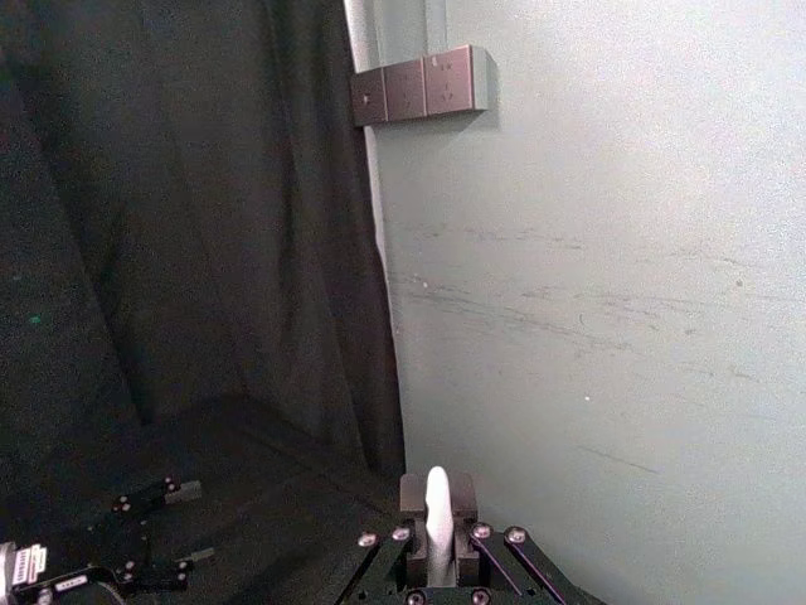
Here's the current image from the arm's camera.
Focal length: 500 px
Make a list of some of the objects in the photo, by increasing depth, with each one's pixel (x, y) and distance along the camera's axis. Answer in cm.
- wall power socket: [456, 80]; 73.7 cm
- black curtain: [185, 213]; 85.0 cm

